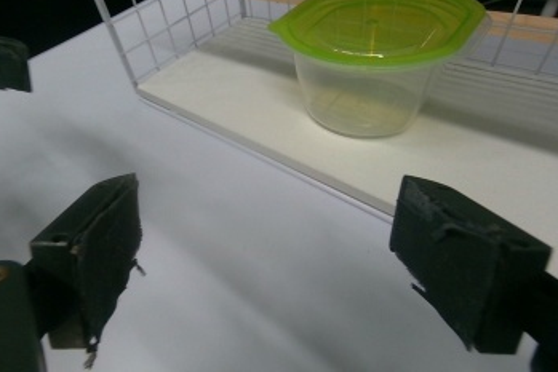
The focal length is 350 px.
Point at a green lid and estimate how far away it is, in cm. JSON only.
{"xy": [379, 27], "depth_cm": 20.9}
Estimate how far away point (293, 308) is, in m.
0.17
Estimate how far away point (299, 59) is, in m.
0.20
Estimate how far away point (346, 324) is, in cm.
16.0
